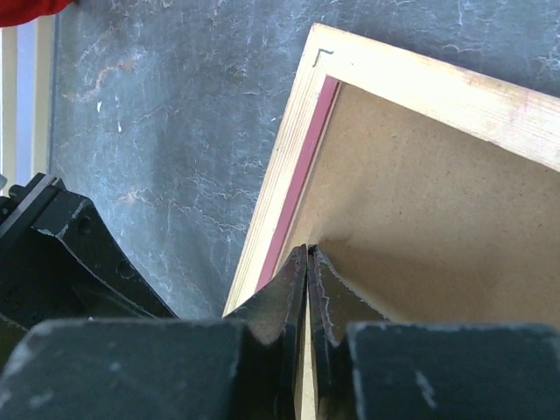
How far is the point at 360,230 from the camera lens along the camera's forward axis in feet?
0.447

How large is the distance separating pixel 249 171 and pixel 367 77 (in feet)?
0.303

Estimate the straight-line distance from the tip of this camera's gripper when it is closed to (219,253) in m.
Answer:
0.087

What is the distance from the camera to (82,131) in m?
0.375

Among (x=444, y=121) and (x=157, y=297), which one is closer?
(x=444, y=121)

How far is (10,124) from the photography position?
423mm

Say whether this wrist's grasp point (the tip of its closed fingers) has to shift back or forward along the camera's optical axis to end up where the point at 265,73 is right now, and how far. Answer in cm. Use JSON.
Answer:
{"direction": "forward", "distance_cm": 3.5}

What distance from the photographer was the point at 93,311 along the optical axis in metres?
0.184

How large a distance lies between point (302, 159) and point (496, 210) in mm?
71

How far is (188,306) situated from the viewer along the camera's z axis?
0.253 metres

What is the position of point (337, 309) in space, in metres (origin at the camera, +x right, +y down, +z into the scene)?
(0.013, 0.022, 0.083)

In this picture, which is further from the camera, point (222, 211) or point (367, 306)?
point (222, 211)

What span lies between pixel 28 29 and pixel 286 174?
1.276ft

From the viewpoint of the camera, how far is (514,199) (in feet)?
0.327

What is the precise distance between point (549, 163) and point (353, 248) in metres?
0.070

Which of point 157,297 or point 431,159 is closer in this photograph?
point 431,159

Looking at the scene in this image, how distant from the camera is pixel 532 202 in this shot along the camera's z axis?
9.6cm

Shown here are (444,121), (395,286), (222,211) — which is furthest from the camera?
(222,211)

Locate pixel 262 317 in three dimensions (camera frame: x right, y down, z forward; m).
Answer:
(-0.003, 0.022, 0.079)

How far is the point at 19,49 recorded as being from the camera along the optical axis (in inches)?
15.68

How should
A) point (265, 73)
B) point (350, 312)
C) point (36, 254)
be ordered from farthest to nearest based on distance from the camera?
point (265, 73) → point (36, 254) → point (350, 312)

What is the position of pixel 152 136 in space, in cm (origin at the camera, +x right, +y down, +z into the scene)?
(-8.8, -5.2, 27.2)

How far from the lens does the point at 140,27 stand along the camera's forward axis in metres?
0.275

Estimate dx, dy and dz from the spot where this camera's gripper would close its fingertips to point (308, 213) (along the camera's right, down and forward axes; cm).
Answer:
(0.1, -1.6, 0.3)

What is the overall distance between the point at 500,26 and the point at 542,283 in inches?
2.97

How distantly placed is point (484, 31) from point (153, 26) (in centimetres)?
22.1

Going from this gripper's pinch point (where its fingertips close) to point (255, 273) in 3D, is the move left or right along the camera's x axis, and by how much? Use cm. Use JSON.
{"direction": "left", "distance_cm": 2.2}
